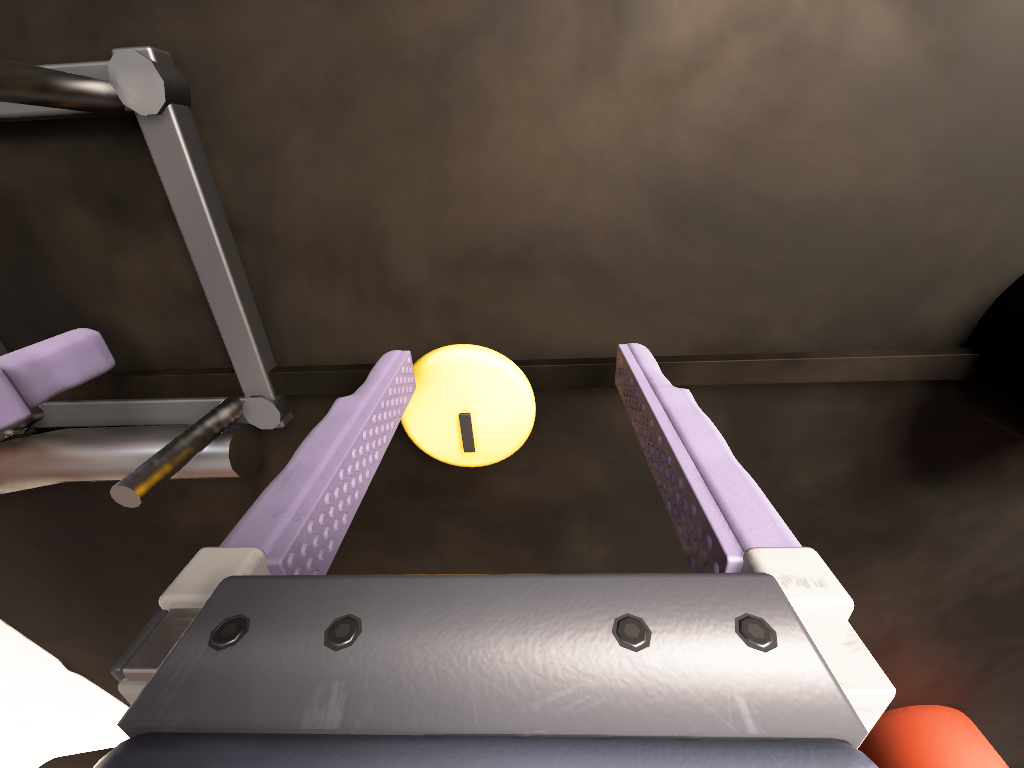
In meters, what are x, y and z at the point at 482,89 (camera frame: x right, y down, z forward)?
(-0.010, -0.101, 0.144)

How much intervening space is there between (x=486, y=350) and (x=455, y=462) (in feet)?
0.184

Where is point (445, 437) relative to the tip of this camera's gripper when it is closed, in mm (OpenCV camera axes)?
(-30, 31, 17)

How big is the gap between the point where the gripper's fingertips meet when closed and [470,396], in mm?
23

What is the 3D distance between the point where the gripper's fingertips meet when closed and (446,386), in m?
0.029

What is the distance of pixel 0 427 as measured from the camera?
13.2 cm

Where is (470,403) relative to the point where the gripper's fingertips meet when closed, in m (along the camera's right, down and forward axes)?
(-0.018, 0.015, 0.009)

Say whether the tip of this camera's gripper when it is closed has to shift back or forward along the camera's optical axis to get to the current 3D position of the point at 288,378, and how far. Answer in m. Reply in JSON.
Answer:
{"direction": "forward", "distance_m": 0.022}

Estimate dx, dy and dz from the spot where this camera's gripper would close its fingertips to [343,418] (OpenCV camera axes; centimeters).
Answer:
(-4.9, 1.7, -4.8)

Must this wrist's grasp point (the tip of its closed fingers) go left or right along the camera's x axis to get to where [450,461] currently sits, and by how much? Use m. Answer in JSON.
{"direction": "left", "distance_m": 0.029}

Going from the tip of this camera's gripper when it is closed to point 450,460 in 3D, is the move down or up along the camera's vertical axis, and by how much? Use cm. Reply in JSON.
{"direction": "down", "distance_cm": 4.2}

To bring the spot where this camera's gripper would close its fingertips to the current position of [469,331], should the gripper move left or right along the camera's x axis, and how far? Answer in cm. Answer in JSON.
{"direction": "left", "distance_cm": 1.9}

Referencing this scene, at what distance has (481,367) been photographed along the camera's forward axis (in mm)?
169

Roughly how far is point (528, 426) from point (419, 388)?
1.93 inches

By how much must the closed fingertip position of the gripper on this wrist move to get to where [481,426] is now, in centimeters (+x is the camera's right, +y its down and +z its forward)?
(-1.4, 2.6, 1.4)

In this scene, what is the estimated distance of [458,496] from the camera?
230mm

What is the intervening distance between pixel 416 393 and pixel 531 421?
0.050 metres

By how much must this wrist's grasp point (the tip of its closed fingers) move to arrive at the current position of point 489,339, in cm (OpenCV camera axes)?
(-1.1, -1.3, 1.9)

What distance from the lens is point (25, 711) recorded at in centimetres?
35.7

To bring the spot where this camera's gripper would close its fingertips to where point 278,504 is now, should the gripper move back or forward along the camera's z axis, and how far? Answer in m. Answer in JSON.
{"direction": "back", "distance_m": 0.078}
